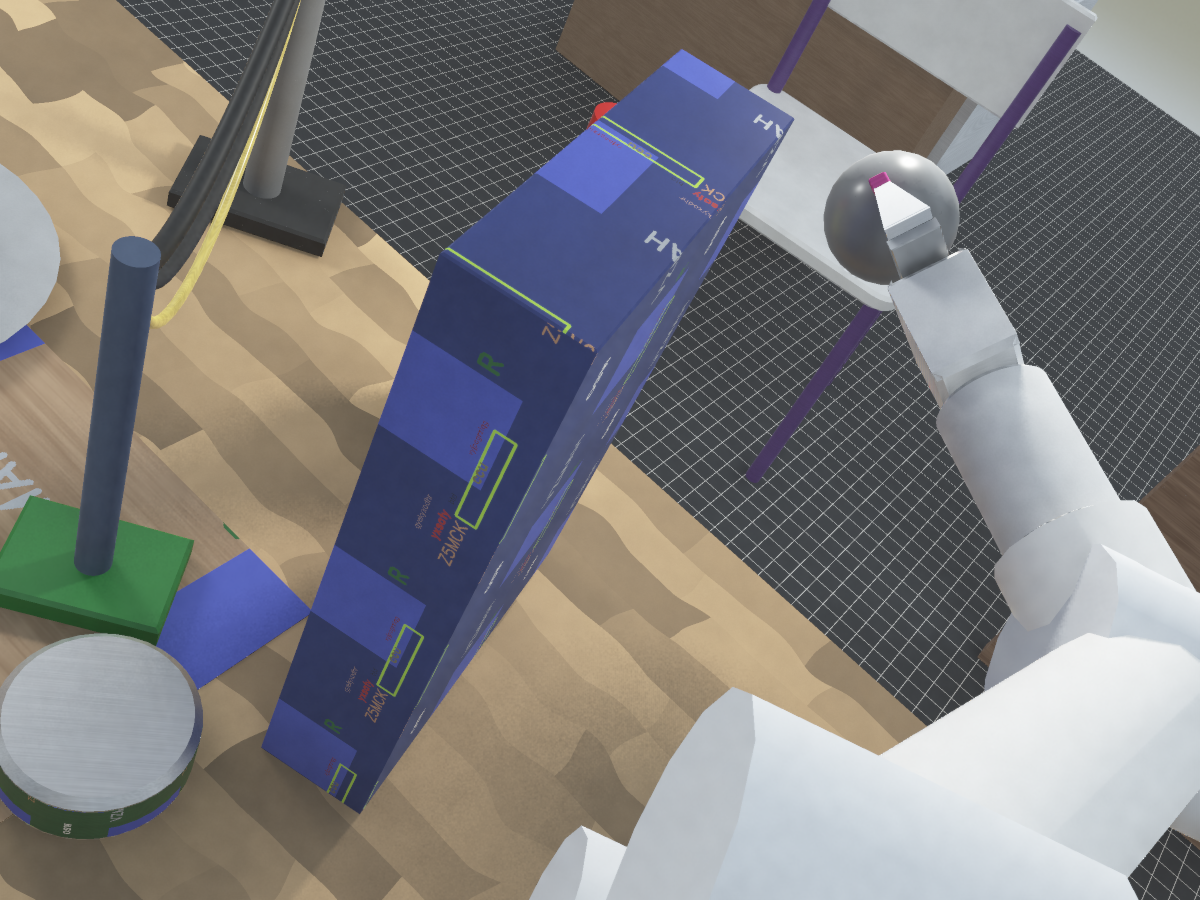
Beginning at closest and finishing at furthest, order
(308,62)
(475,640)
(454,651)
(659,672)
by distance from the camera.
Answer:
(454,651)
(475,640)
(659,672)
(308,62)

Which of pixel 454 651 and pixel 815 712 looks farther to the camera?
pixel 815 712

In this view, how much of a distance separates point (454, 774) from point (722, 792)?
372mm

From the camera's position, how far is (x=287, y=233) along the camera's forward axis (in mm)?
804

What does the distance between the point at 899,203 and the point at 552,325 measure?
0.828 feet

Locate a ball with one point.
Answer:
(862, 217)

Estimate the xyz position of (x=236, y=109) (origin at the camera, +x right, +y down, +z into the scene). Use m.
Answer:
(-0.176, -0.164, 0.593)

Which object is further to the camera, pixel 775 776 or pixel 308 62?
pixel 308 62

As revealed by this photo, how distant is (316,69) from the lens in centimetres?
256.4

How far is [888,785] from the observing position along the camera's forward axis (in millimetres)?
262

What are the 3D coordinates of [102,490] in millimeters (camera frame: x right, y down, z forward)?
(-220, 18, 542)

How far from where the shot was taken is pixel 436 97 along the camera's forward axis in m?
2.661

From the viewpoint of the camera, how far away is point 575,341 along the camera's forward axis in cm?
36.5

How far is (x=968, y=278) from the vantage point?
547 millimetres

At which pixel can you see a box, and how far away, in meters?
(512, 409), 0.391 meters

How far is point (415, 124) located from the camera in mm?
2565

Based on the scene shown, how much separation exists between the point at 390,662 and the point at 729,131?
0.823 feet

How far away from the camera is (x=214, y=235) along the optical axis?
64.9 centimetres

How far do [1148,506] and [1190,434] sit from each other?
1225 mm
